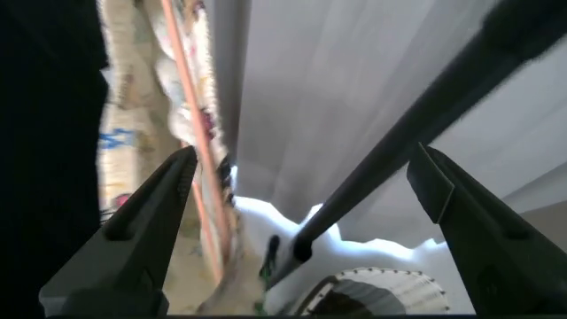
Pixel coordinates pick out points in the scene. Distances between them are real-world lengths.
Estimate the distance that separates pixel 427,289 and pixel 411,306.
9.0 cm

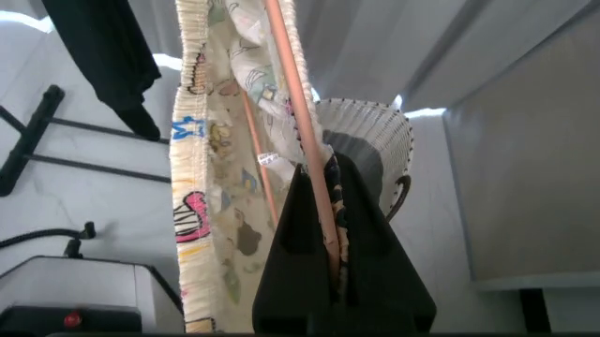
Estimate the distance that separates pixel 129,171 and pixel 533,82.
143.9 cm

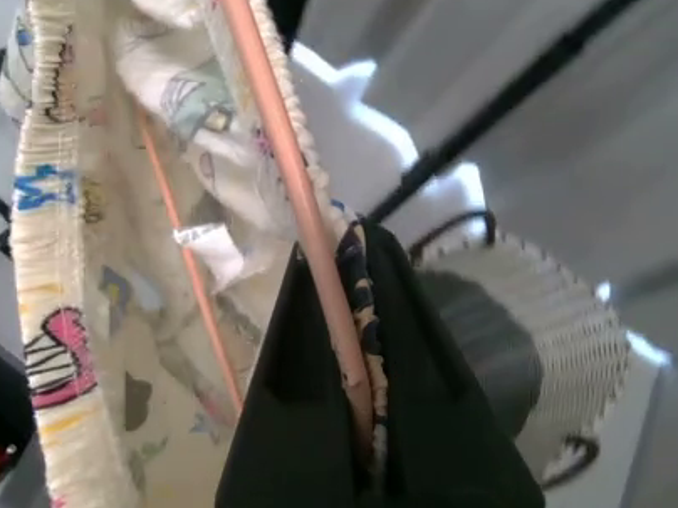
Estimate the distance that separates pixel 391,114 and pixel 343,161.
18.4 cm

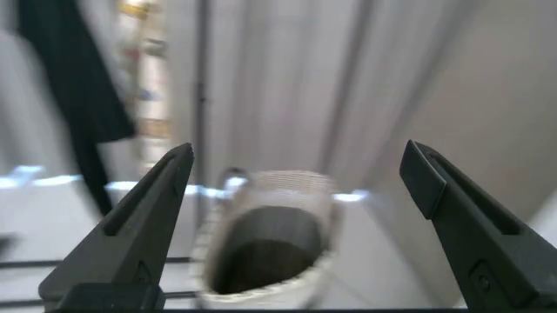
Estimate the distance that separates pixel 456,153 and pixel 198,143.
108.5 cm

